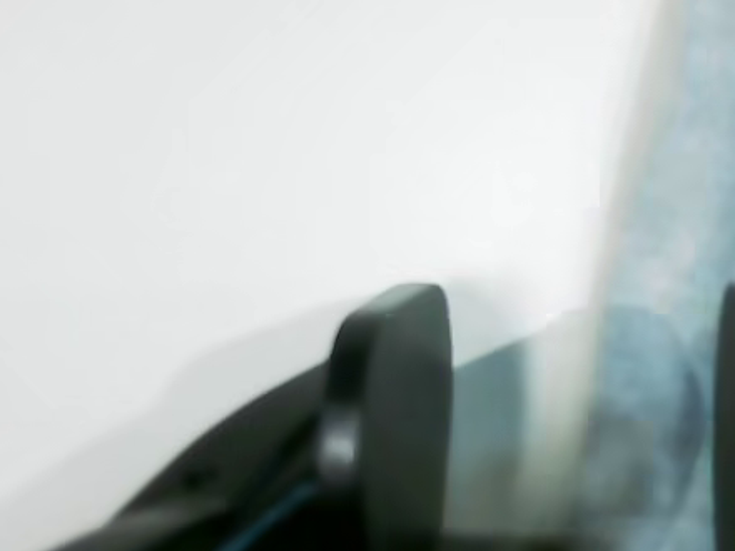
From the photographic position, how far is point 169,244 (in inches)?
5.20

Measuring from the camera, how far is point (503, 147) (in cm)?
13.4

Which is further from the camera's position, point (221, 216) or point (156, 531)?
point (221, 216)

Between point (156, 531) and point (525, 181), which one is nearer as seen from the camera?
point (156, 531)

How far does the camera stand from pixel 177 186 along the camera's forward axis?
132mm

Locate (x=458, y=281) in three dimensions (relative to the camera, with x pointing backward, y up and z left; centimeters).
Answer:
(-13.2, -0.1, -1.3)

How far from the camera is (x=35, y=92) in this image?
13.3 centimetres

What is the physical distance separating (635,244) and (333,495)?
67 mm

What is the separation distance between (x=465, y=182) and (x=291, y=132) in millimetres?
24

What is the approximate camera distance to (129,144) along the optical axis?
13.3cm

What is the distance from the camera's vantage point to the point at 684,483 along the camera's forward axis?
0.13 metres

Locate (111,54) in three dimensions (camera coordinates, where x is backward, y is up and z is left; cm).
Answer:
(-13.3, 2.8, 3.1)

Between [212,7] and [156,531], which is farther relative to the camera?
[212,7]

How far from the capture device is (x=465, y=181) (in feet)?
0.44

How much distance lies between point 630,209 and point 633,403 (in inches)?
1.15

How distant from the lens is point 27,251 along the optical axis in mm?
131

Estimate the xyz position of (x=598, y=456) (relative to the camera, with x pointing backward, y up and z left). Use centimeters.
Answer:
(-13.0, -2.7, -3.4)

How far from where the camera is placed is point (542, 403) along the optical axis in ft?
0.43

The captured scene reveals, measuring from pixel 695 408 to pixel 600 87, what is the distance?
5.0 centimetres

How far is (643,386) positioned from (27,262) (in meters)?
0.08

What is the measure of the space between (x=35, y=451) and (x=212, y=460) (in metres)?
0.05
